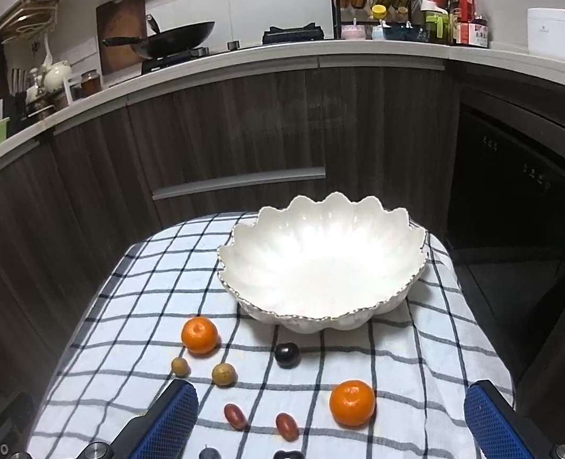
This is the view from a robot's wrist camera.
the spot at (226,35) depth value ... 125.8 centimeters
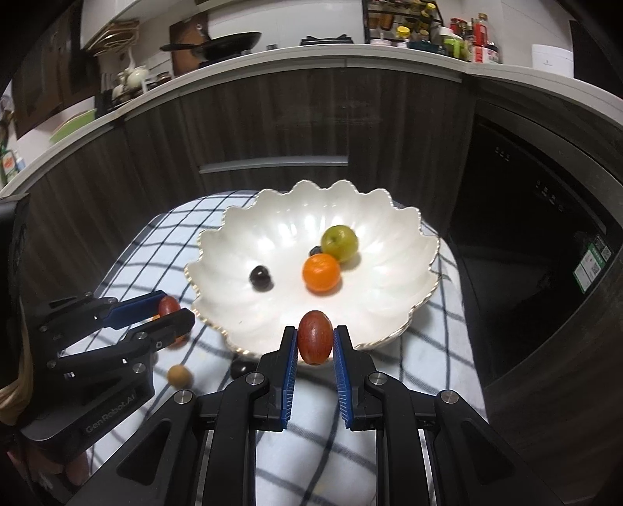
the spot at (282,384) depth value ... 7.8 centimeters
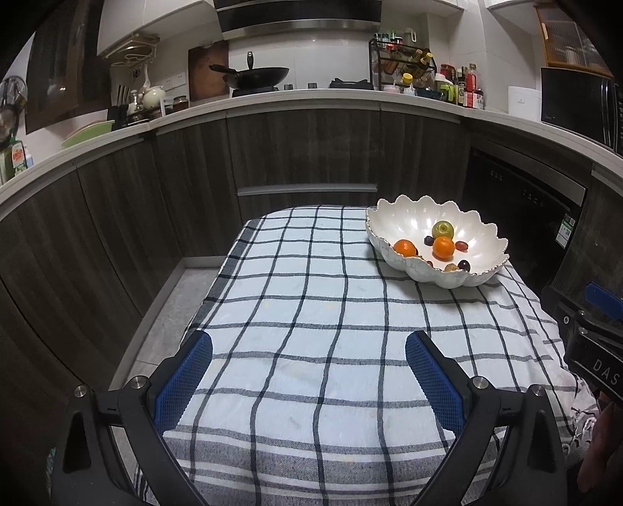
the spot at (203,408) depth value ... 20.6 centimeters
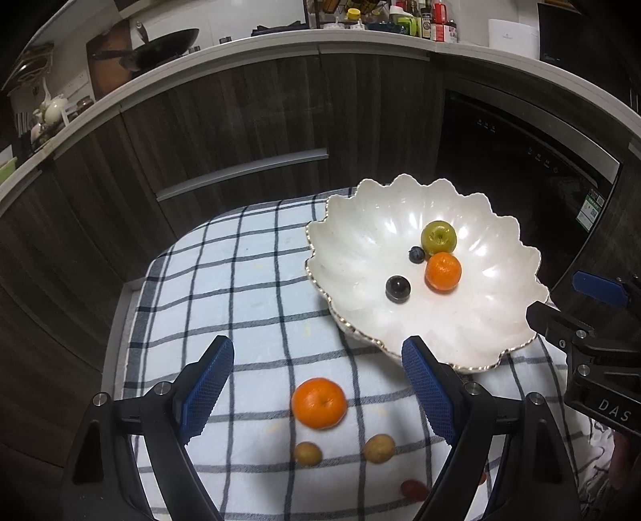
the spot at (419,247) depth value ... 29.5 centimeters
